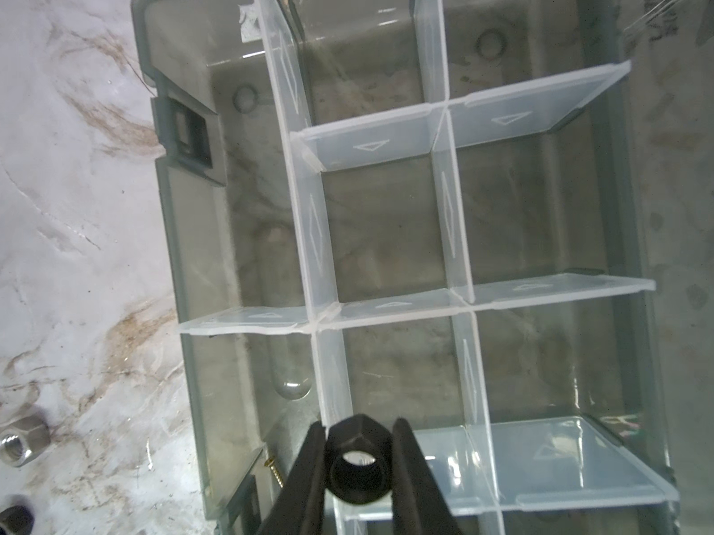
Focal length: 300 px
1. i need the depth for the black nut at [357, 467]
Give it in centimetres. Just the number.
9.0
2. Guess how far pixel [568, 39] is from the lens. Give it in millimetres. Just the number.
159
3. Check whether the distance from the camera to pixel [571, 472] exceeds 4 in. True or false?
True
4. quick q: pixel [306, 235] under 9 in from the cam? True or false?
True
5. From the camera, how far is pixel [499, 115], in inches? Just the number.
5.1
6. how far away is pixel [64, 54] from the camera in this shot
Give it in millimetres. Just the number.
193
